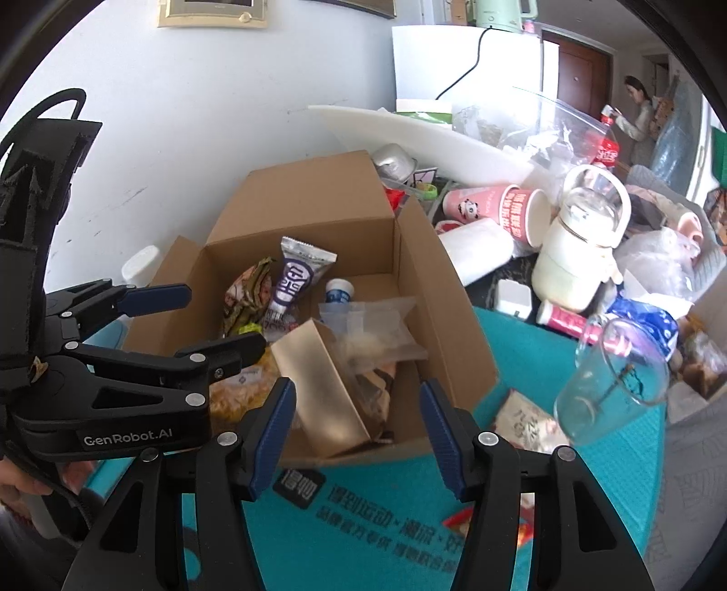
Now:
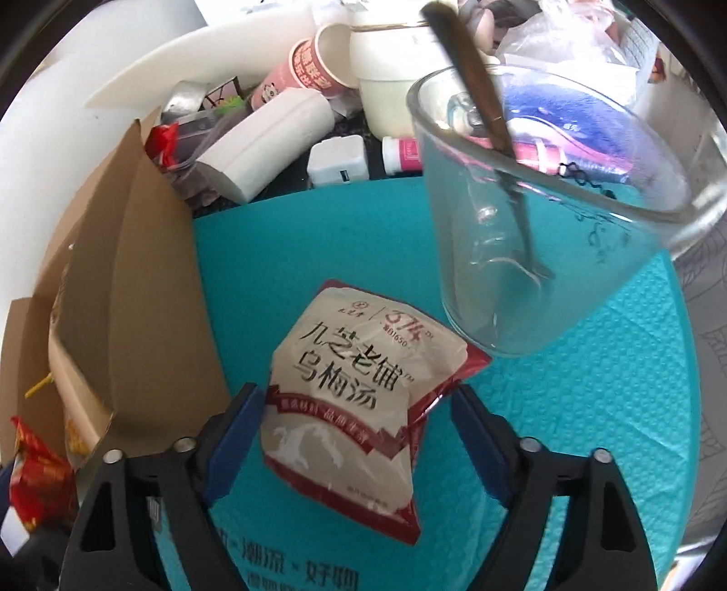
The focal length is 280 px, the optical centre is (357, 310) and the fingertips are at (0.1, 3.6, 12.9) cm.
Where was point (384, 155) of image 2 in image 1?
[541, 311]
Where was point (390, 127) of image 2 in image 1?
[549, 293]
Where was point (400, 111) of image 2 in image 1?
[560, 288]
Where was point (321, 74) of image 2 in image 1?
[519, 227]
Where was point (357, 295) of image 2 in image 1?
[527, 400]
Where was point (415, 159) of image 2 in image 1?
[558, 323]
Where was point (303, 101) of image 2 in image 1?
[502, 241]
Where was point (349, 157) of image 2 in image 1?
[524, 304]
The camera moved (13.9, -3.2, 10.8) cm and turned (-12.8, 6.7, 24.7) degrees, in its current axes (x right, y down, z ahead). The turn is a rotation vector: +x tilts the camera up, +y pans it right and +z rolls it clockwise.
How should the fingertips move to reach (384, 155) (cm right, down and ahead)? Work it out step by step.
In image 1: (541, 311)
Lens distortion: too large to triangulate
Depth ≈ 18.7 cm
Right of the camera ≈ 2.0 cm
Down from the camera ≈ -11.6 cm
From the fingertips = (right, down, depth) − fingertips = (2.0, -11.6, 18.7) − (0.1, 3.6, 12.9) = (1.9, -15.2, 5.8) cm
Between the fingers? no
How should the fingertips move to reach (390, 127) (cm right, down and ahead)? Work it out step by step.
In image 1: (549, 293)
Lens distortion: too large to triangulate
Depth ≈ 18.9 cm
Right of the camera ≈ 2.6 cm
Down from the camera ≈ -14.7 cm
From the fingertips = (right, down, depth) − fingertips = (2.6, -14.7, 18.9) − (0.1, 3.6, 12.9) = (2.5, -18.3, 6.0) cm
Between the fingers? no
